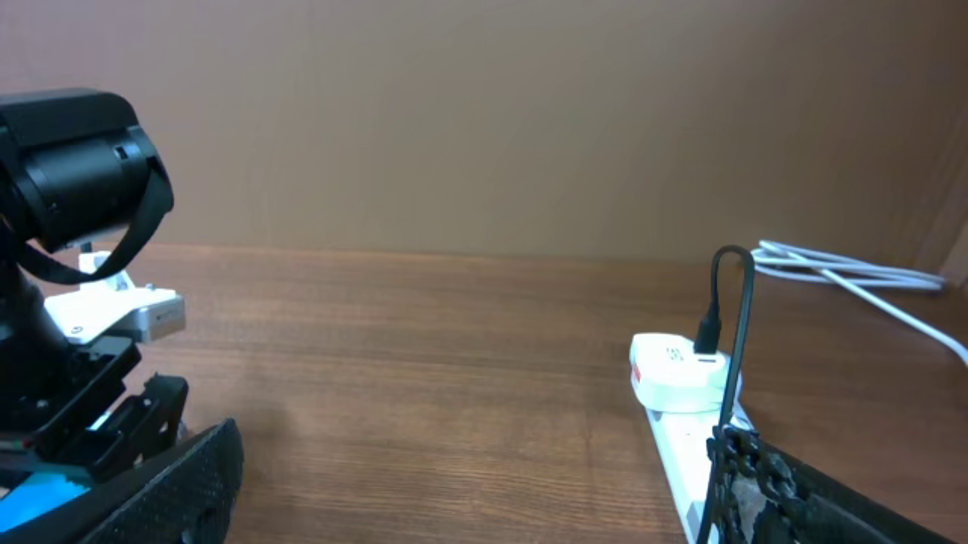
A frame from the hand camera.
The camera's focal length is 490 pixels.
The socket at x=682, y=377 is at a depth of thirty-four centimetres.
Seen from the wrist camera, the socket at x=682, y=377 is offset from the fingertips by fourteen centimetres right.
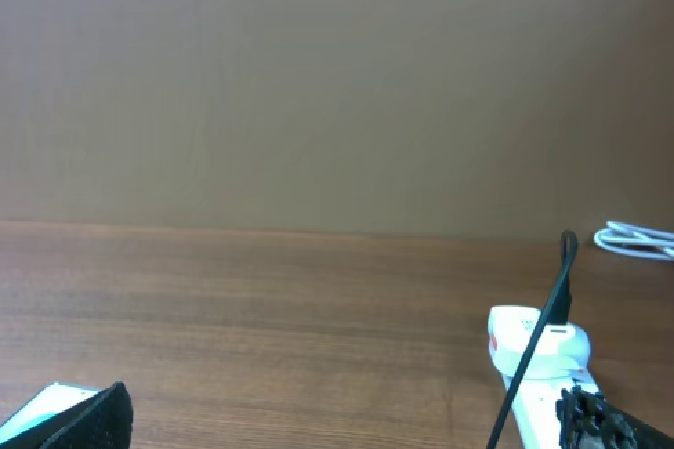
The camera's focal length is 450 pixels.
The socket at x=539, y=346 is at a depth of thirty-three centimetres.
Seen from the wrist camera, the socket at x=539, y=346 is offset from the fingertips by fourteen centimetres right.
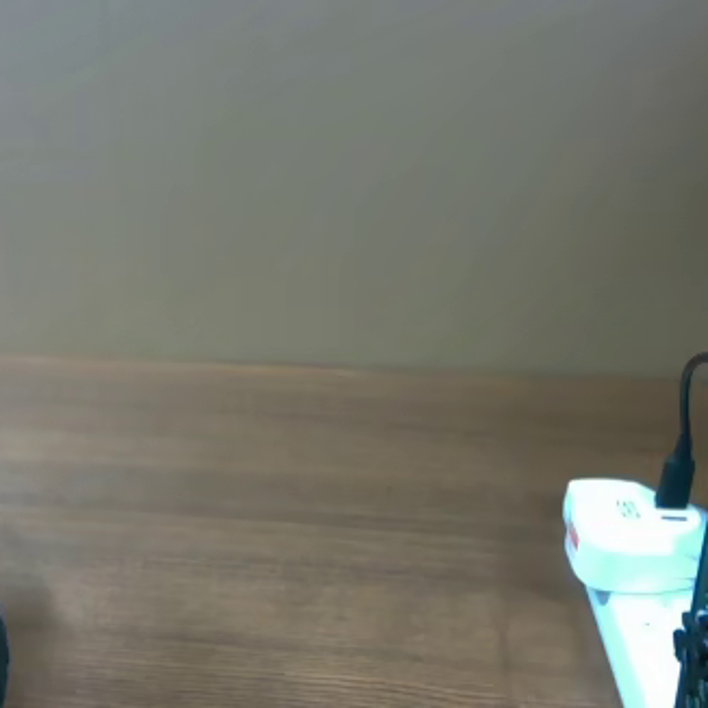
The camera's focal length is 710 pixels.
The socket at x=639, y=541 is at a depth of thirty-four centimetres.
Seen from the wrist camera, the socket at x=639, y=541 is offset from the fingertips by fourteen centimetres right.
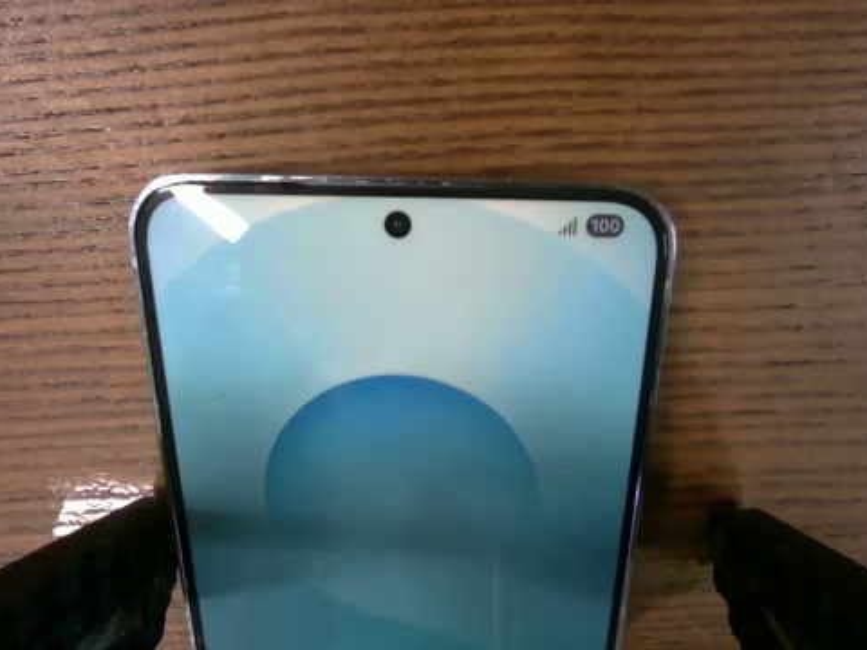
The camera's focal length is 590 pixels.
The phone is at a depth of eight centimetres.
